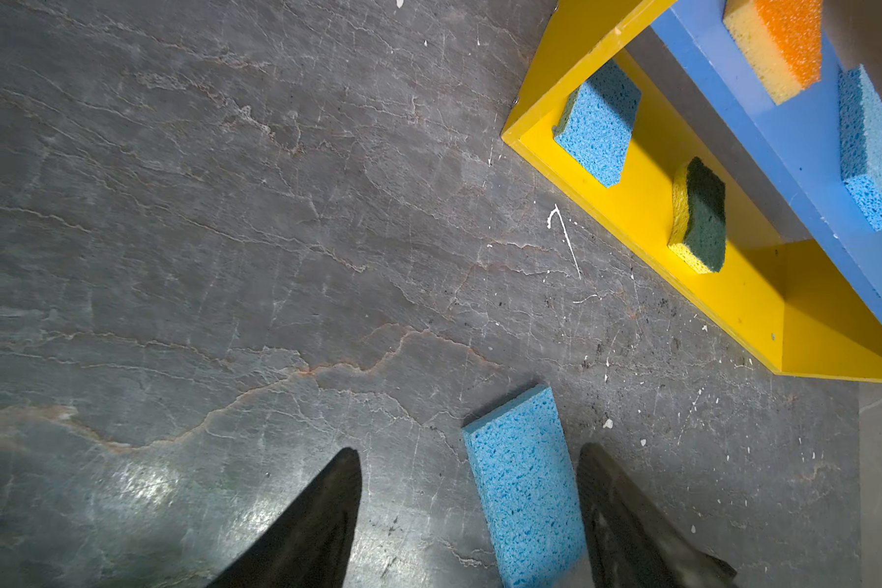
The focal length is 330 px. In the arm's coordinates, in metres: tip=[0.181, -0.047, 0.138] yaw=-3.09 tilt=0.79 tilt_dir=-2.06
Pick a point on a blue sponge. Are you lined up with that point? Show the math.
Blue sponge: at (598, 119)
Spot straight below the gripper: (369, 404)
Gap right in the picture ≈ 0.194 m
Gap up in the picture ≈ 0.233 m
Picture right, in the arm's axes = (cos(yaw), sin(yaw)) = (cos(-3.09), sin(-3.09)) = (-0.999, -0.052)
Picture up, in the arm's axes = (-sin(yaw), cos(yaw)) = (0.052, -0.999)
Move = gap right · picture right + gap up · picture up = 0.194 · (-0.999, -0.052) + 0.233 · (0.052, -0.999) = (-0.182, -0.243) m
Goal = tip + move = (0.181, -0.047) + (-0.182, -0.243) = (-0.001, -0.290) m
Distance to move = √((-0.182)² + (-0.243)²) = 0.304 m
Lined up (within 0.02 m)? 0.304 ≥ 0.02, so no
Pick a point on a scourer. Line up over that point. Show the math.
Scourer: at (772, 27)
Spot straight below the gripper: (369, 404)
Gap right in the picture ≈ 0.184 m
Gap up in the picture ≈ 0.202 m
Picture right, in the arm's axes = (cos(yaw), sin(yaw)) = (cos(-3.09), sin(-3.09)) = (-0.999, -0.052)
Picture up, in the arm's axes = (-sin(yaw), cos(yaw)) = (0.052, -0.999)
Move = gap right · picture right + gap up · picture up = 0.184 · (-0.999, -0.052) + 0.202 · (0.052, -0.999) = (-0.173, -0.211) m
Goal = tip + move = (0.181, -0.047) + (-0.173, -0.211) = (0.008, -0.258) m
Distance to move = √((-0.173)² + (-0.211)²) = 0.273 m
Lined up to begin with (within 0.02 m)? 0.273 ≥ 0.02, so no
